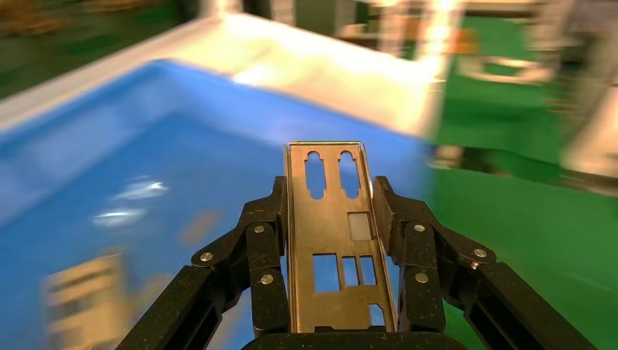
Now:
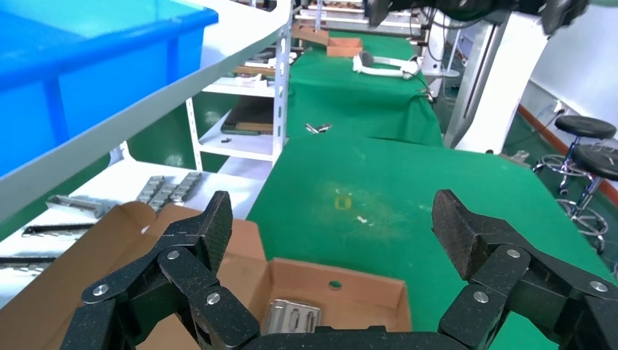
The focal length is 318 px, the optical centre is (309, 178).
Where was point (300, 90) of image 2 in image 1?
hidden
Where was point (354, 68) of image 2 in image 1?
[463, 72]
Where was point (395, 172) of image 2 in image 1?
[529, 224]
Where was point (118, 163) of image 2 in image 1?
hidden
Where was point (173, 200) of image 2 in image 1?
hidden
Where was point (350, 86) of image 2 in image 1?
[461, 96]
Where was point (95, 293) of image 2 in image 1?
on the gripper
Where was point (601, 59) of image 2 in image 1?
out of view
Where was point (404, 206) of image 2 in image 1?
[545, 271]
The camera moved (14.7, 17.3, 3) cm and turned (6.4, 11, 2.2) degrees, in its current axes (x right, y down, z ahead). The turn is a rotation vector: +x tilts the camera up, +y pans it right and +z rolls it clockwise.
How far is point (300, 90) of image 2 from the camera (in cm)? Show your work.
Match in image 1: hidden, so can't triangulate
Depth by eye: about 122.9 cm
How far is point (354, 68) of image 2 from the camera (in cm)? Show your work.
Match in image 1: (463, 72)
Lens distortion: small
Without the rotation = (463, 72) rotated by (-6.4, -11, -2.2) degrees = (387, 112)
Parallax in y = 112 - 68 = 44 px
Pixels from centre = 112 - 178 = -66 px
Depth = (focal length * move down - pixels from centre * move ahead) / parallax = (318 * 17.3 - (-66) * 3) / 44 = (5501.4 - (-198)) / 44 = 5699.4 / 44 = 129.5 cm
